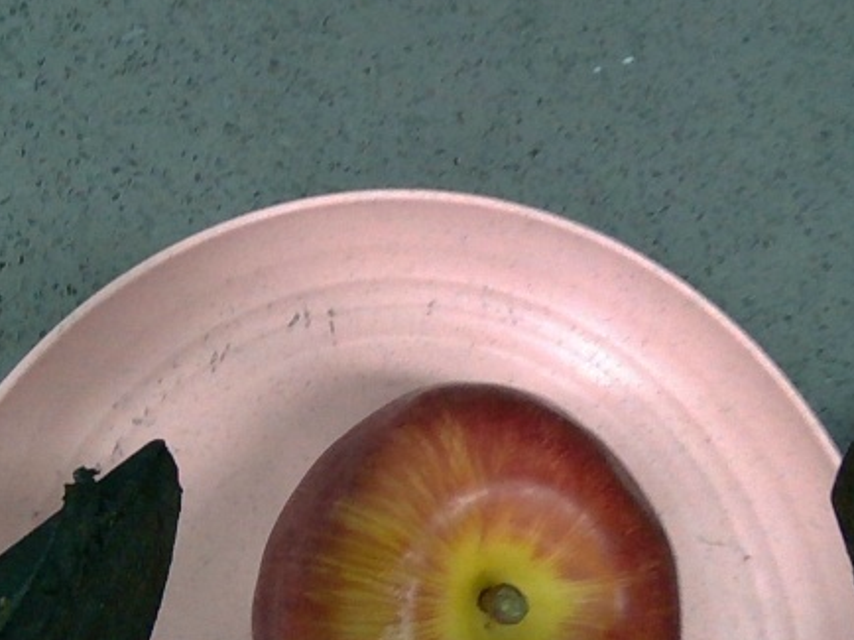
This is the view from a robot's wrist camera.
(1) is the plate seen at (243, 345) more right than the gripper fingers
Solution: No.
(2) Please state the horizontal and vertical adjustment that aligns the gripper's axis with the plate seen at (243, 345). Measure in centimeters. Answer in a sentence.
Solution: To center the plate seen at (243, 345) on the tool axis, the gripper moves 5.5 cm to the left and 3.5 cm down.
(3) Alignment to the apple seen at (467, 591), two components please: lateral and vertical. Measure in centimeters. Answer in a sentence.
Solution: Depth aside, aligning with the apple seen at (467, 591) needs a move of 0.3 cm to the left and 3.1 cm down.
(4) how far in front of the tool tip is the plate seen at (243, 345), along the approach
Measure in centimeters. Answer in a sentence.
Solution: Along where the gripper points, the separation between its tips and the plate seen at (243, 345) is 8.9 cm.
